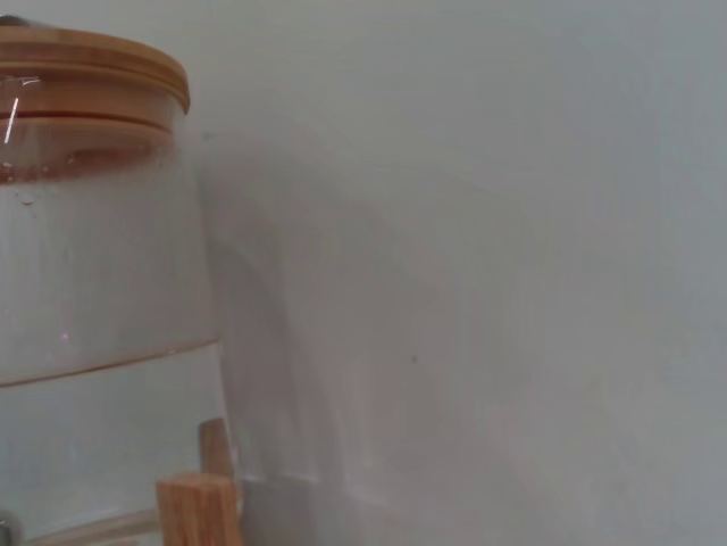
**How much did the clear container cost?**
Can't tell from the photo

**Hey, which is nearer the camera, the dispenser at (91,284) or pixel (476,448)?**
The dispenser at (91,284)

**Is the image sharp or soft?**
Soft and slightly blurry

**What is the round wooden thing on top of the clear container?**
Lid

